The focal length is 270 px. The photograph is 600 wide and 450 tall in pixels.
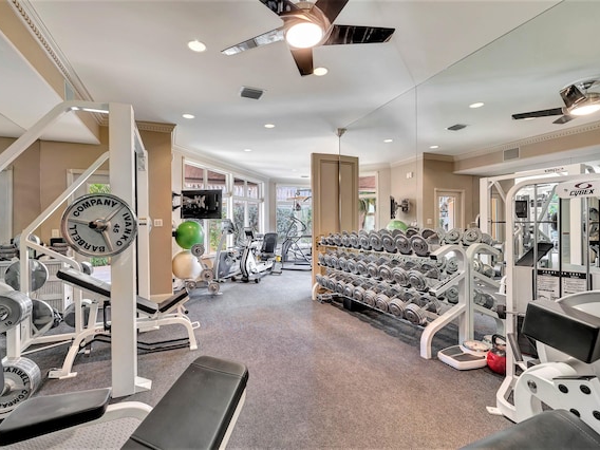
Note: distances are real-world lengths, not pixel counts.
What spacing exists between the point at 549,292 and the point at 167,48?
3.68 meters

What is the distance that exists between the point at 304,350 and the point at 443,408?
1.24m

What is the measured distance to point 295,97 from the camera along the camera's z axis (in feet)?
11.5

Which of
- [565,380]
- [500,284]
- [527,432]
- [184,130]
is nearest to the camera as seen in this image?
[527,432]

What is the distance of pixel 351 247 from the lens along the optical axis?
12.8 feet

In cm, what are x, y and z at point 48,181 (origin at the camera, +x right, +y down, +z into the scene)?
(-379, -66, 392)

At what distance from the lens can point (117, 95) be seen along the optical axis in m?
3.28

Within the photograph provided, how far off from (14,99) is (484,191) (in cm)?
496

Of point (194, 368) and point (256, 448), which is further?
point (256, 448)

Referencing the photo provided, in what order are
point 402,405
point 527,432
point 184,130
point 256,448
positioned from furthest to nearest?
1. point 184,130
2. point 402,405
3. point 256,448
4. point 527,432

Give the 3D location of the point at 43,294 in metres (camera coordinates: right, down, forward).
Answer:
(-3.00, 0.81, 3.05)

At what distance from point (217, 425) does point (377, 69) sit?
3.26m

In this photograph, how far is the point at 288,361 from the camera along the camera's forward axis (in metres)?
2.46

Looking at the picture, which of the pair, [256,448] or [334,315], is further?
[334,315]

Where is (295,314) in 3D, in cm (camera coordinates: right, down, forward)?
(-8, 126, 381)

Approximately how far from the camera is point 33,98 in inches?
99.8

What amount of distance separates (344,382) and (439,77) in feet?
10.8

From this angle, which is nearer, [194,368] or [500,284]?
[194,368]

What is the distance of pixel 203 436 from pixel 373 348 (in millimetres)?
2224

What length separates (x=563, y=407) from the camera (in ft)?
4.02

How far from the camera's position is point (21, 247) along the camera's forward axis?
2.21 m

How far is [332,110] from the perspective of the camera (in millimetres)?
3923

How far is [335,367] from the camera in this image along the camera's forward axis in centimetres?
238
